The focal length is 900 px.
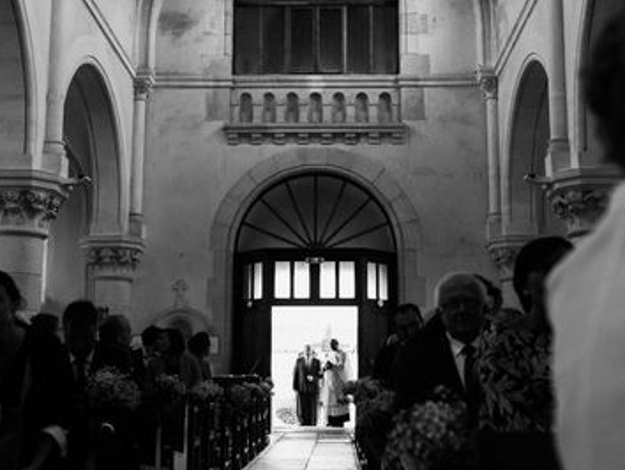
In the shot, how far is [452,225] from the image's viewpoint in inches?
647

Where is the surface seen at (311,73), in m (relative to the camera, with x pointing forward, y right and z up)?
(17.27, -0.01, 3.08)

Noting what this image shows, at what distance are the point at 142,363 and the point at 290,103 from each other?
10568 millimetres

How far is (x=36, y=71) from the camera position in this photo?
37.7 ft

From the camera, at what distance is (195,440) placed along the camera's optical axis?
25.9ft

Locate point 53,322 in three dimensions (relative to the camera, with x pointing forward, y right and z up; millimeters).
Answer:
(6150, -1764, -597)

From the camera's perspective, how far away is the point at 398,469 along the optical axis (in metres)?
4.63

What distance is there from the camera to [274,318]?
725 inches

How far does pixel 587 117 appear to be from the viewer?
10574 millimetres

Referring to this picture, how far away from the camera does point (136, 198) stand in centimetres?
1634

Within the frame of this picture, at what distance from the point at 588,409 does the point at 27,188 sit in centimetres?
1096

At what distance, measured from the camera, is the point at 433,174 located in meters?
16.6

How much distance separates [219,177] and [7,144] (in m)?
5.79

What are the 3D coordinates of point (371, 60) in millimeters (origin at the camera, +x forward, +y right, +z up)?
(17372, 1139, 3338)

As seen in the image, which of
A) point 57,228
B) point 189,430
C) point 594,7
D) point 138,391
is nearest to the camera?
point 138,391

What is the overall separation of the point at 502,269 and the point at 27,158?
821 centimetres

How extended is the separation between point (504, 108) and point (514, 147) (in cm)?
101

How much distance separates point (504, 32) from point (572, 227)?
6378 millimetres

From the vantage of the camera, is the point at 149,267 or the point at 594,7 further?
the point at 149,267

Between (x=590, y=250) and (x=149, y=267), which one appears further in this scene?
(x=149, y=267)

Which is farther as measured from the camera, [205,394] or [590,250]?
[205,394]

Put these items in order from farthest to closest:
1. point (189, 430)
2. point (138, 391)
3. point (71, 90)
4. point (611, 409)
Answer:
point (71, 90) > point (189, 430) > point (138, 391) > point (611, 409)

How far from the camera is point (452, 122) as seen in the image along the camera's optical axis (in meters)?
16.8
